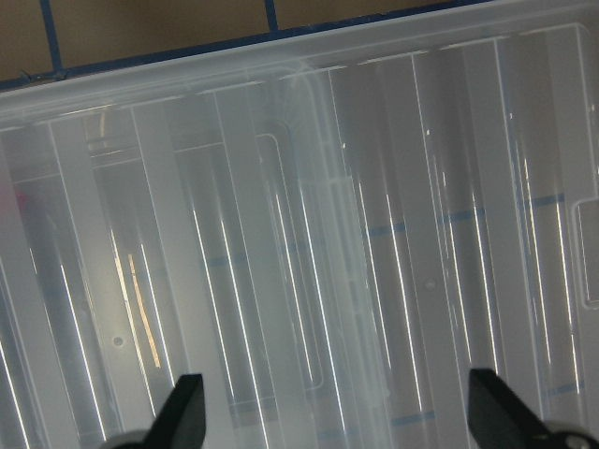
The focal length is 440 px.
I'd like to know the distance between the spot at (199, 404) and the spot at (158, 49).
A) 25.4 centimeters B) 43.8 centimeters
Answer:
B
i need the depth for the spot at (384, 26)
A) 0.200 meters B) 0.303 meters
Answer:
B
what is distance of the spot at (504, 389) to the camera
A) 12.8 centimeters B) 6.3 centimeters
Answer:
A
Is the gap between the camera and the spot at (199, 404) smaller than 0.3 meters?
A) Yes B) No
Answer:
A
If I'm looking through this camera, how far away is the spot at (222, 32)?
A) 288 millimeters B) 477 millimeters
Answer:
B
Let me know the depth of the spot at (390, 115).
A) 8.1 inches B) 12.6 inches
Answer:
B
